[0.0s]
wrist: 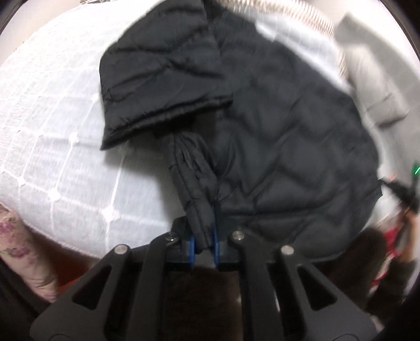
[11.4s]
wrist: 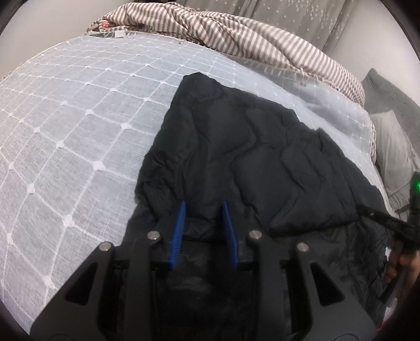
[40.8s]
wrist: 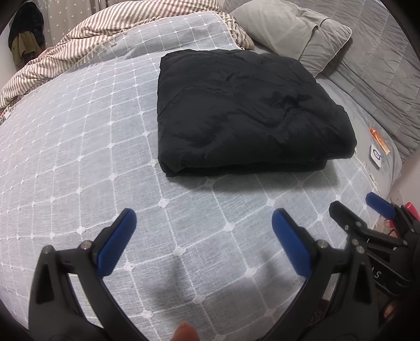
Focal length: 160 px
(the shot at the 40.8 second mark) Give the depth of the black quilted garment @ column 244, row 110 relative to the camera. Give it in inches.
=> 8 in
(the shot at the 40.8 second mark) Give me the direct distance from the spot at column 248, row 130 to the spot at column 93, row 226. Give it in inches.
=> 10 in
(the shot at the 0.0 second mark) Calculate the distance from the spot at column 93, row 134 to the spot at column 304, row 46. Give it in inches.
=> 40 in
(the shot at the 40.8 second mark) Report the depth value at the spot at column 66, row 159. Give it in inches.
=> 10 in
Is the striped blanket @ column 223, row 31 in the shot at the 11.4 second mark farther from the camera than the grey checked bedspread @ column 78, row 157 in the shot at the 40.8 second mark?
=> yes
